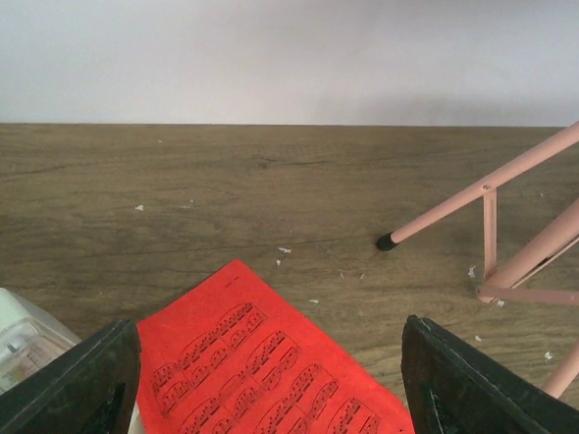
If the robot pushed the white metronome near (6, 338) sideways toward the red page near (236, 362), would it push to the right or left, as seen by the camera? Format: JSON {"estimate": "right"}
Which half of the photo could you skip when looking for the white metronome near (6, 338), right or left? Format: JSON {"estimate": "right"}
Suppose a sound pulse were emitted from the camera. Which would it hit later, the red page near (236, 362) or the white metronome near (6, 338)? Format: JSON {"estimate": "the red page"}
If something moved straight from the lens to each object at the same pace, which trip, to the red page near (236, 362) or the white metronome near (6, 338), would be quicker? Format: JSON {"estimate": "the white metronome"}
